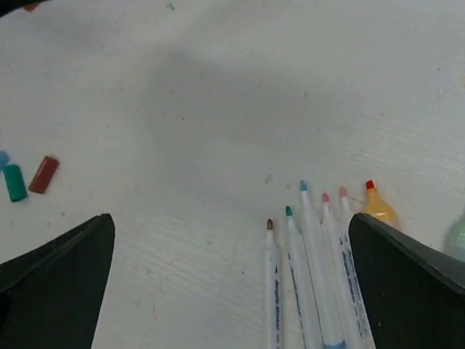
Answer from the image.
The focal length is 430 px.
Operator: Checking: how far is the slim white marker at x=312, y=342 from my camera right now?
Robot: 278 millimeters
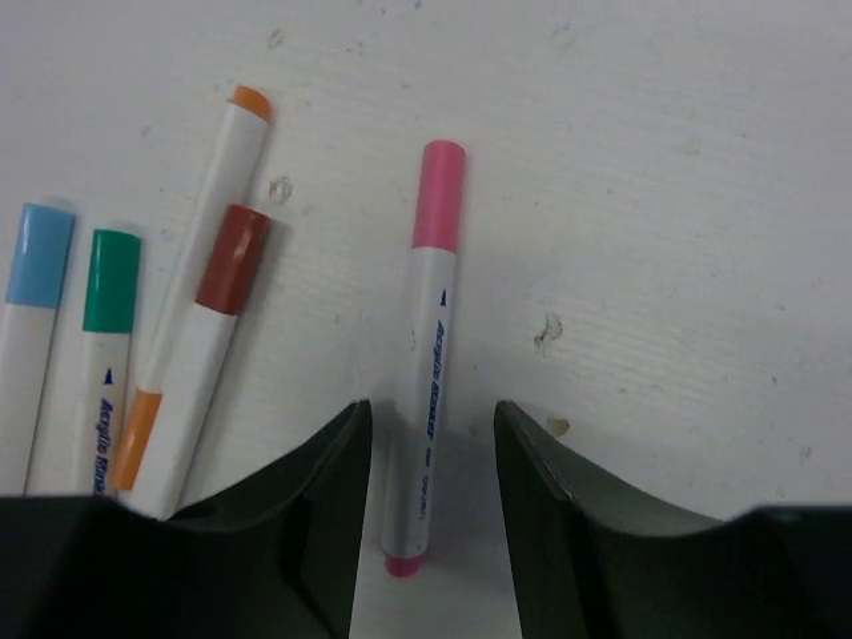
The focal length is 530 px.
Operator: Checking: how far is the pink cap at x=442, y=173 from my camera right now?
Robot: 148 millimeters
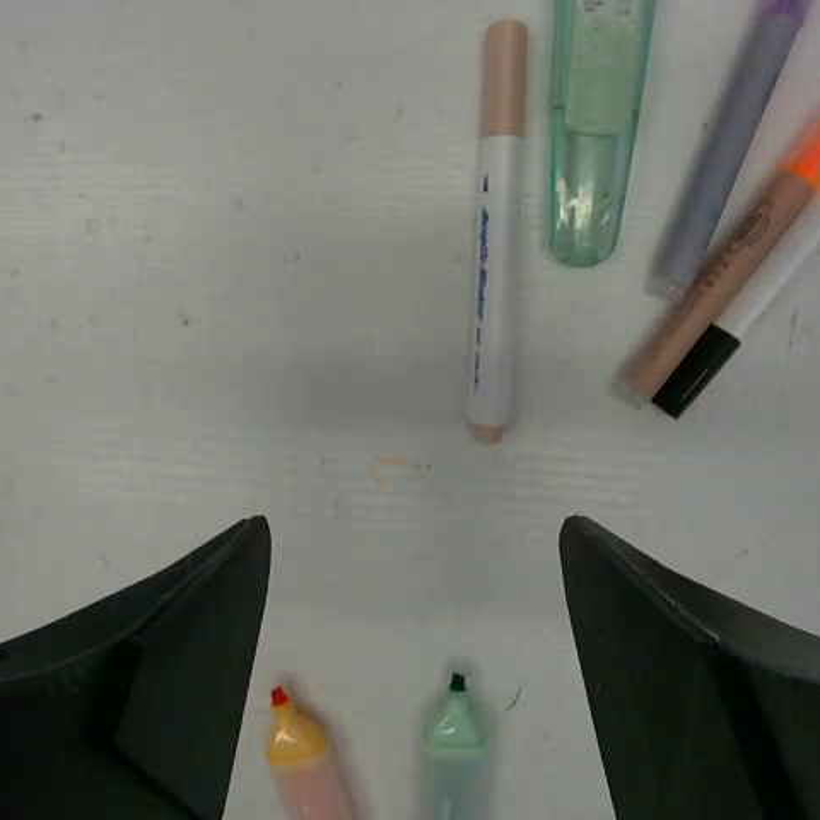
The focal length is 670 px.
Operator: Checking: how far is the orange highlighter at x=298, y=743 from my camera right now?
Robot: 246 millimeters
